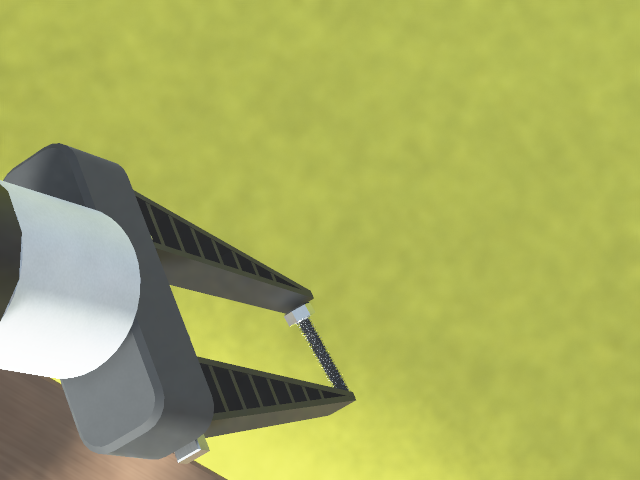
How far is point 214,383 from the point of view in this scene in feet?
1.770

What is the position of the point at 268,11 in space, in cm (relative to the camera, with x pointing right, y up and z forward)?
(-5.6, 24.7, 192.5)

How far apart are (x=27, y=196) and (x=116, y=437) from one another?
0.075 metres

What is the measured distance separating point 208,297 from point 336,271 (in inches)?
5.43

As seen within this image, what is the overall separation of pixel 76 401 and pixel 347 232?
1.384m

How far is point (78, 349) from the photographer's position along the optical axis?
0.484 meters

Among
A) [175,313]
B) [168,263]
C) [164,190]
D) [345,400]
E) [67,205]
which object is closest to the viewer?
[67,205]

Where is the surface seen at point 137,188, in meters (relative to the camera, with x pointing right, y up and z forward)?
(-0.195, 0.055, 1.899)

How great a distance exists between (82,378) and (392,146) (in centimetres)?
140.6

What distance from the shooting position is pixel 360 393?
1856 mm

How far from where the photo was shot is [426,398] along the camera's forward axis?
72.95 inches

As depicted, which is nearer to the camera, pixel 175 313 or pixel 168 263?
pixel 175 313

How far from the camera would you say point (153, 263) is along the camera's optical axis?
528 mm

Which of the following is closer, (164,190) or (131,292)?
(131,292)

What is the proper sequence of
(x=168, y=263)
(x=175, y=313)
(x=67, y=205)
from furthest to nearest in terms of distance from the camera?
(x=168, y=263) > (x=175, y=313) > (x=67, y=205)

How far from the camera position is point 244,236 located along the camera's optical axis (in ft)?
6.191

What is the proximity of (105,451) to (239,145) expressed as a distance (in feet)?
4.639

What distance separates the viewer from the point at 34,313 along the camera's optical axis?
1.507ft

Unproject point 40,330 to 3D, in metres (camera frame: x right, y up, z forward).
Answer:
(-0.073, -0.024, 0.465)

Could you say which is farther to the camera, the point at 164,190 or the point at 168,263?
the point at 164,190

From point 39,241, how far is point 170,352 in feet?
0.216

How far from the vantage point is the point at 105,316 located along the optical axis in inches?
19.07

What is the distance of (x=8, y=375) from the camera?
3.316ft
